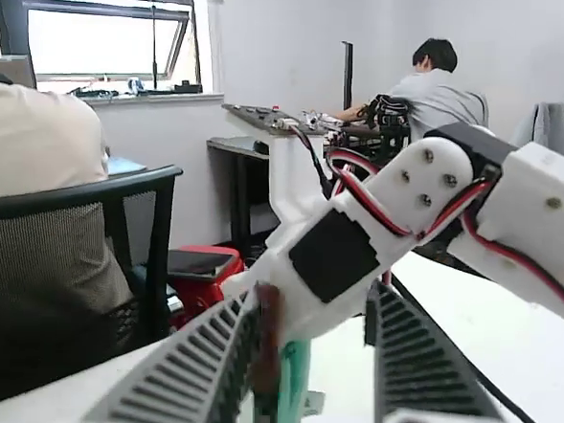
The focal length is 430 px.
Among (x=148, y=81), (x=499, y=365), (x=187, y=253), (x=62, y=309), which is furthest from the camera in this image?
(x=148, y=81)

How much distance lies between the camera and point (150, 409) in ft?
0.27

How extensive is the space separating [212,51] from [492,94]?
166.3 centimetres

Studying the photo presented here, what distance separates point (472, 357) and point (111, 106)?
2.04m

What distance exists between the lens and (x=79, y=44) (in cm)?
206.5

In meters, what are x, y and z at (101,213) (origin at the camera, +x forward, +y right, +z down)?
(0.678, -0.280, 0.004)

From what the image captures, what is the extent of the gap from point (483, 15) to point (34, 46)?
241.7 centimetres

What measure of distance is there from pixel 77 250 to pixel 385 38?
9.343 ft

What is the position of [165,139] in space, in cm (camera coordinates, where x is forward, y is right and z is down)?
(229.4, -61.8, -38.2)

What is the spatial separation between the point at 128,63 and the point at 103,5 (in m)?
0.28

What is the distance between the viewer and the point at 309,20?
2653 mm

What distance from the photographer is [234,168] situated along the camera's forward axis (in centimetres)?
249.2

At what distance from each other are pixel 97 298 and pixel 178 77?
1865 millimetres

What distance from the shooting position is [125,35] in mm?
2167

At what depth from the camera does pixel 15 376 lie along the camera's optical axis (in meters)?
0.68

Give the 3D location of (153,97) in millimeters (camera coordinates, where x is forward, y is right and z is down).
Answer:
(2222, -656, -585)

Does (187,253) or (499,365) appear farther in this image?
(187,253)

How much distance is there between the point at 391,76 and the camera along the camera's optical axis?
10.199ft

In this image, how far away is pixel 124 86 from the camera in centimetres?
221.0

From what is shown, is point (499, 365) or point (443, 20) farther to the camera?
point (443, 20)

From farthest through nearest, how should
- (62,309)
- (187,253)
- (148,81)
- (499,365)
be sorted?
(148,81), (187,253), (62,309), (499,365)

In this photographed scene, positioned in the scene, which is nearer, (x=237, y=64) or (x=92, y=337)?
(x=92, y=337)

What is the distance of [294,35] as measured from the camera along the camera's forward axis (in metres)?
2.62
